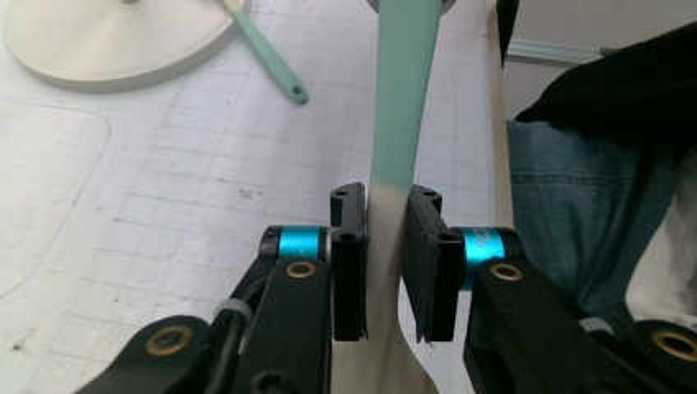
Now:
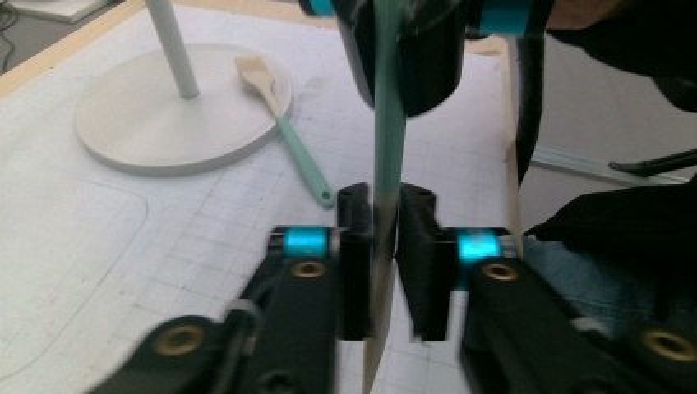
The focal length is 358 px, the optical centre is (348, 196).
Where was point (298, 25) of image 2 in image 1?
out of view
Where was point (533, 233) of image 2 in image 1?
[519, 119]
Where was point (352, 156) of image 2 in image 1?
[321, 48]
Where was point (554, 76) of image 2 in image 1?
out of view
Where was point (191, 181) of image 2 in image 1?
[151, 92]
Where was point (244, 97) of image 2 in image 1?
out of view
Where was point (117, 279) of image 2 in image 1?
[92, 198]
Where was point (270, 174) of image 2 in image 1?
[235, 76]
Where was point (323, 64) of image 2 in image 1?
out of view
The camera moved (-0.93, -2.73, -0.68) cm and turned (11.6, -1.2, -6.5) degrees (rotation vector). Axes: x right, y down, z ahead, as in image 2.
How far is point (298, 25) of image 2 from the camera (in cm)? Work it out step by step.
Same point in image 1: out of view, so can't triangulate
Depth by eye ≈ 48.2 cm
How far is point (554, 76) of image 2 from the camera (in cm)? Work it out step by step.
Same point in image 1: out of view, so can't triangulate
Depth by eye ≈ 150.7 cm
